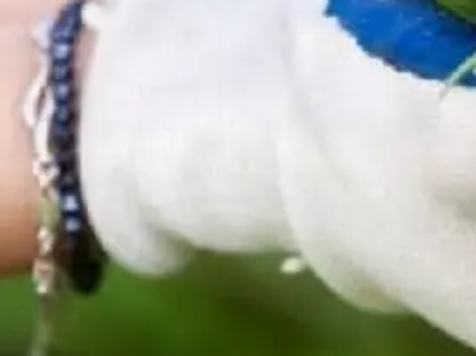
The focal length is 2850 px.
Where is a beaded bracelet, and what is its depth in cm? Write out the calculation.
Position in the image: (61, 172)
Edge pixels: (43, 355), (61, 11)
Span in the image = sqrt((61 - 43)^2 + (355 - 11)^2) = 344 px
Physical span: about 8.3 cm
Depth = focal length * physical span / span in the image = 2850 * 8.3 / 344 = 68.8 cm
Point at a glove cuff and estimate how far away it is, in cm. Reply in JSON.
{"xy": [186, 119], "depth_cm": 65.0}
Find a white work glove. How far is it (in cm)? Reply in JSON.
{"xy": [466, 169], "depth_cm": 59.0}
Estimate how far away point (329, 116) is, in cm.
61.5
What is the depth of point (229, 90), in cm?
64.9
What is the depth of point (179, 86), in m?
0.658
